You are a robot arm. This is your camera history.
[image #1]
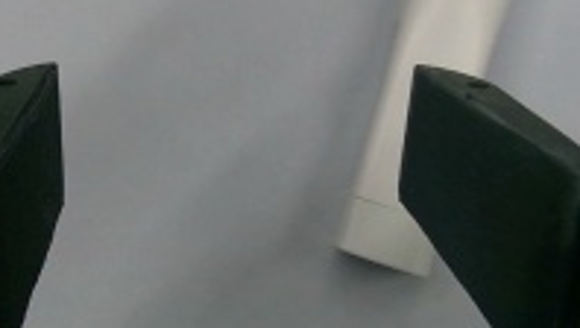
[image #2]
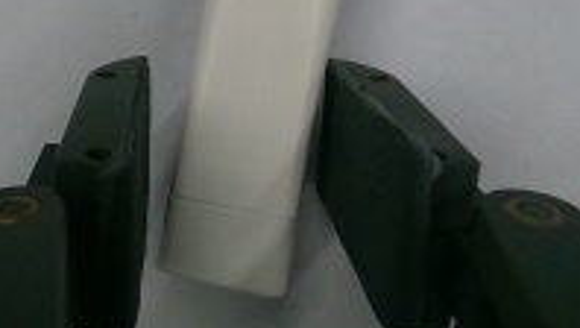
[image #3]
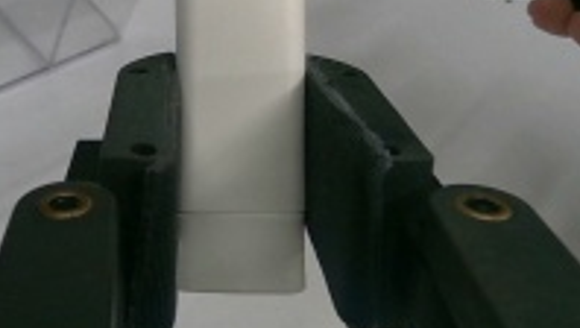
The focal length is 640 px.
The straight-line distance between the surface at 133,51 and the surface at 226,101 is 18.6 cm.
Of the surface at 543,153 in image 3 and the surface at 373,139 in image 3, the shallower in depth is the surface at 373,139 in image 3.
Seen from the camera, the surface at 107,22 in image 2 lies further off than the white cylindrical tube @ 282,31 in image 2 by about 2.6 cm.
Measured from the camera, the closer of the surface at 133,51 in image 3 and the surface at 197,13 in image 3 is the surface at 197,13 in image 3.
